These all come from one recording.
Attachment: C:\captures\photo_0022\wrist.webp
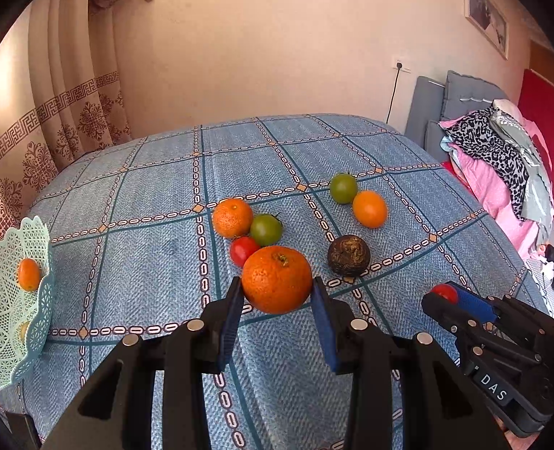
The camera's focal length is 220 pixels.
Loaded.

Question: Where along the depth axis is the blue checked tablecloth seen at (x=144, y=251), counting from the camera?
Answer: 7.6 in.

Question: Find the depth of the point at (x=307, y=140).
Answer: 14.6 in.

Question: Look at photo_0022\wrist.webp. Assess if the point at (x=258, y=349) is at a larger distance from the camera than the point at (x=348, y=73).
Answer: No.

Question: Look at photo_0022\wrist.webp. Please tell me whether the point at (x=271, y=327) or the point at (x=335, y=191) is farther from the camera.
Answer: The point at (x=335, y=191).

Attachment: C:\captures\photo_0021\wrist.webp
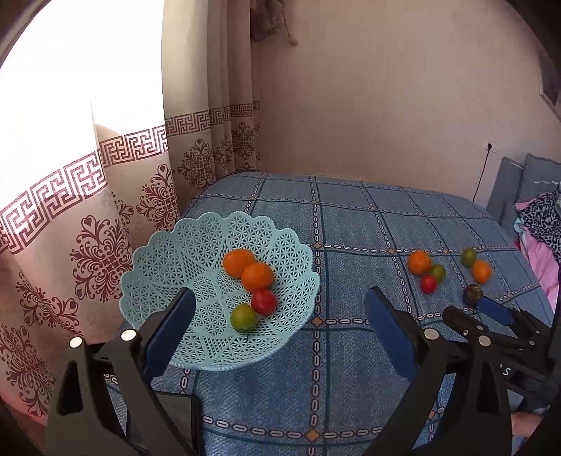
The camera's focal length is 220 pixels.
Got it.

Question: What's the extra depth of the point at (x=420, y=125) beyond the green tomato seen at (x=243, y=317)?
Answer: 27.6 in.

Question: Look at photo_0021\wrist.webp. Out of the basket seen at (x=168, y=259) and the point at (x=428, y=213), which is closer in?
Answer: The basket seen at (x=168, y=259).

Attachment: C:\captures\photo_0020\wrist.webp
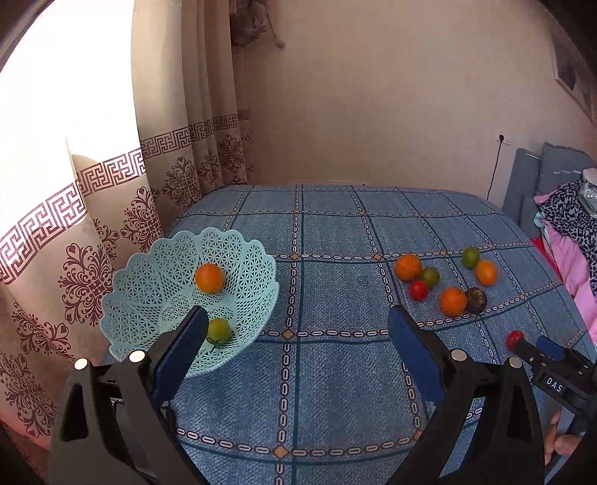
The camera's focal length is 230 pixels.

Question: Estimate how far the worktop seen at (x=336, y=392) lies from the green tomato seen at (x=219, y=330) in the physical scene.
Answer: 5.1 in.

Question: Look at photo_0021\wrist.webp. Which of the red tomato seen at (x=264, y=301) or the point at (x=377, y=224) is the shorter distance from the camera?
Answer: The red tomato seen at (x=264, y=301).

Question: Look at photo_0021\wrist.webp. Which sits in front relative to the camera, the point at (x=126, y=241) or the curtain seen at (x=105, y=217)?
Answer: The curtain seen at (x=105, y=217).

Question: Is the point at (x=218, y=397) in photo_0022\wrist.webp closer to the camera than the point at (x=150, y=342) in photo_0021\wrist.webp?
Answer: No.

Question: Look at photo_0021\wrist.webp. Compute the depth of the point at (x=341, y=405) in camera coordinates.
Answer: 5.7 in.

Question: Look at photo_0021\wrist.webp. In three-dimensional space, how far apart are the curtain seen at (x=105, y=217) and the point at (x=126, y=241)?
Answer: 2.3 in.

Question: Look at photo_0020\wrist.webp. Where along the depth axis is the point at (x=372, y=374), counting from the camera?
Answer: 7.7 in.

